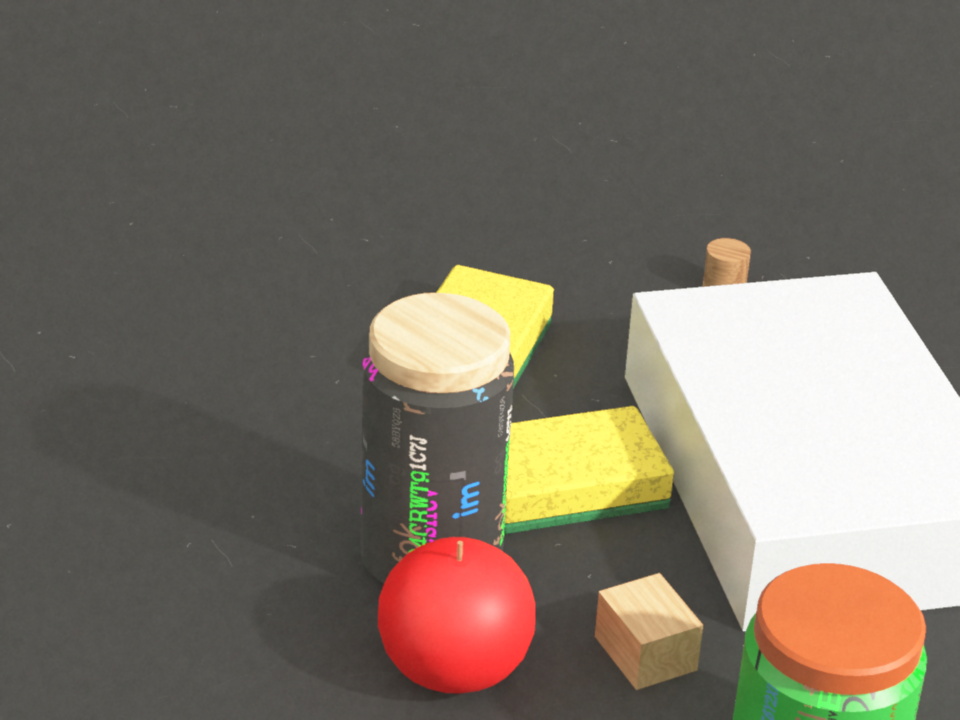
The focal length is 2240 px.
dist the box @ (803, 431) to the sponge @ (584, 470): 11.7 cm
lens-to-box @ (803, 431) distance: 116.9 cm
3D dist the spot at (917, 597) to the jar @ (434, 427): 26.9 cm
the jar @ (434, 427) depth value: 107.0 cm
direct distance the spot at (742, 674)–the spot at (429, 399): 19.6 cm
range to the sponge @ (584, 470): 118.8 cm
depth to the spot at (323, 91): 157.5 cm
